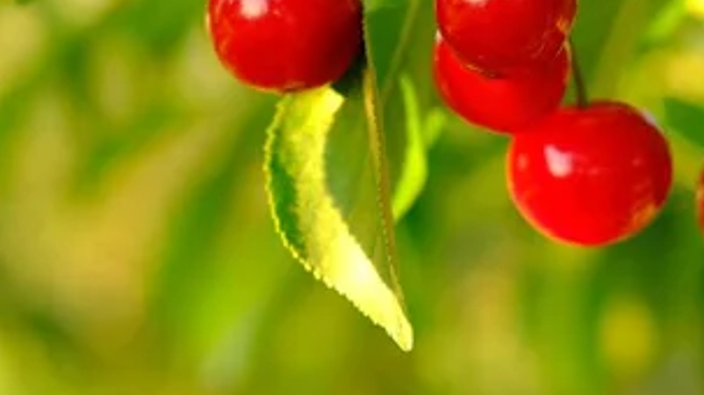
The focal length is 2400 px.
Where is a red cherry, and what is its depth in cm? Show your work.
Pixel: (591, 173)
Edge pixels: (509, 184), (670, 161)
Span in the image = √((670 − 509)² + (184 − 161)²) = 163 px
Real span ≈ 2.0 cm
Distance = focal length × real span / span in the image = 2400 × 2.0 / 163 = 29.4 cm
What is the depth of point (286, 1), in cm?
27.2
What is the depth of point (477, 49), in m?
0.26
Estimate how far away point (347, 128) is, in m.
0.28
